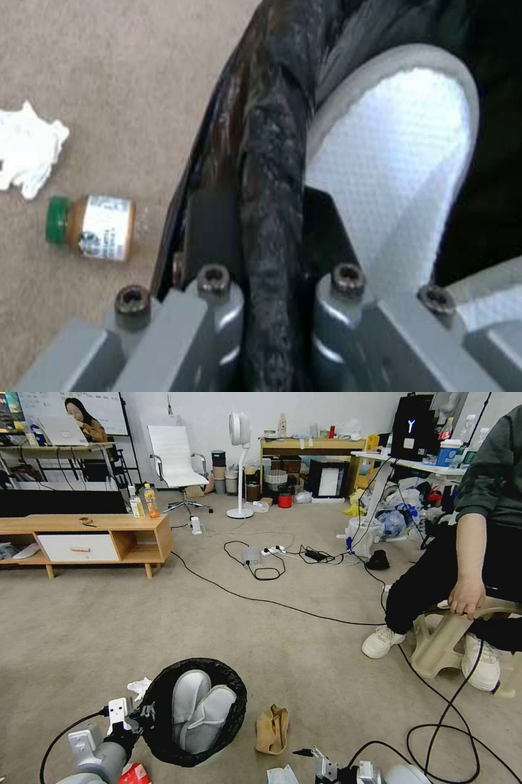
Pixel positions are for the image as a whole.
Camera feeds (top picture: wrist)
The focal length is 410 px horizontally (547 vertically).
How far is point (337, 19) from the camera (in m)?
0.116
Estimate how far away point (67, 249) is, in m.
0.458
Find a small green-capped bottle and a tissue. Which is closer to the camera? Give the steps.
Small green-capped bottle: at (93, 227), depth ≈ 43.2 cm
Tissue: at (17, 147), depth ≈ 47.7 cm
Comparison: 43.2 < 47.7
Answer: small green-capped bottle
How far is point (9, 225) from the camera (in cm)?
45.4
